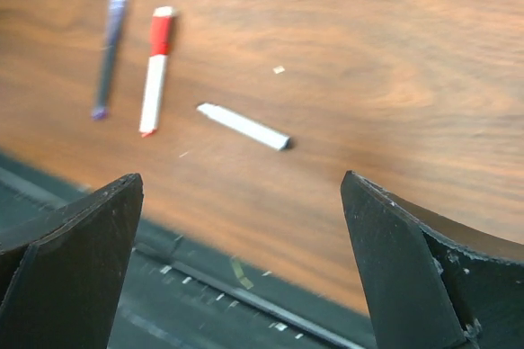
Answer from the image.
> If the right side of the image is trimmed away right up to the gripper, is the red-capped pen at pixel (x=163, y=15) removed?
no
> If only the gripper can be moved, which way, right or left, should it go in the camera image to line up with the red-capped pen at pixel (x=163, y=15)?
left
